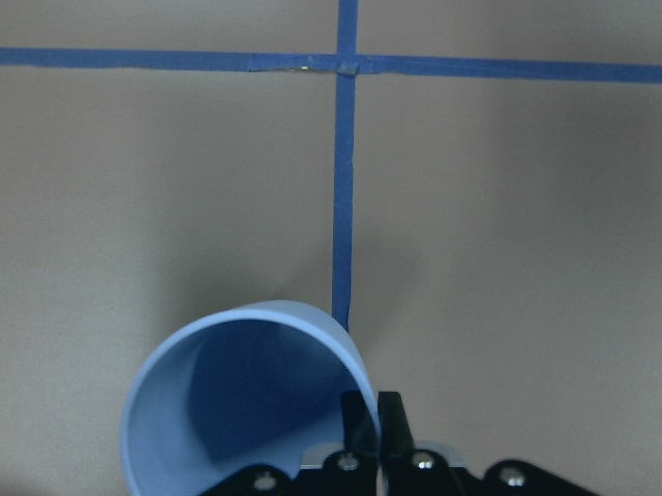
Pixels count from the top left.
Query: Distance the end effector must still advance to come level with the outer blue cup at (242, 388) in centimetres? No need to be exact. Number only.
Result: 7
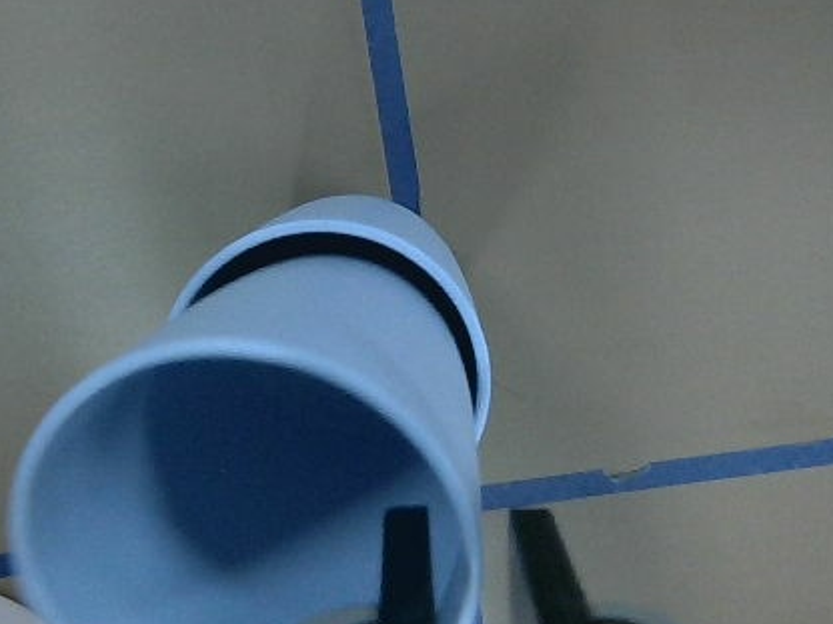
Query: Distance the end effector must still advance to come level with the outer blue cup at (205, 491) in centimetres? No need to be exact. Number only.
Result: 3
